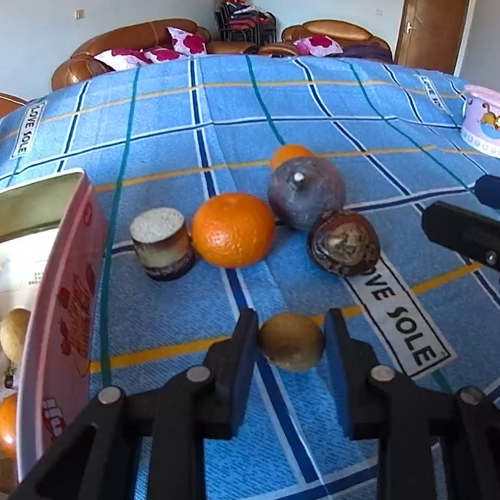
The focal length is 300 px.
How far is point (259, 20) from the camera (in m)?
2.94
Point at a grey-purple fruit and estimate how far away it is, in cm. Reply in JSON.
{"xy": [305, 192], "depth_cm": 16.8}
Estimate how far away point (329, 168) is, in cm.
17.8
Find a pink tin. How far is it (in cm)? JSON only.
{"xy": [66, 280], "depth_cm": 11.2}
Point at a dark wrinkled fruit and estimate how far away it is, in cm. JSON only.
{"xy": [344, 243], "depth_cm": 15.3}
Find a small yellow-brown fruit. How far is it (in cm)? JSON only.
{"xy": [291, 342], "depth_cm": 11.1}
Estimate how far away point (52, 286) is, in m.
0.10
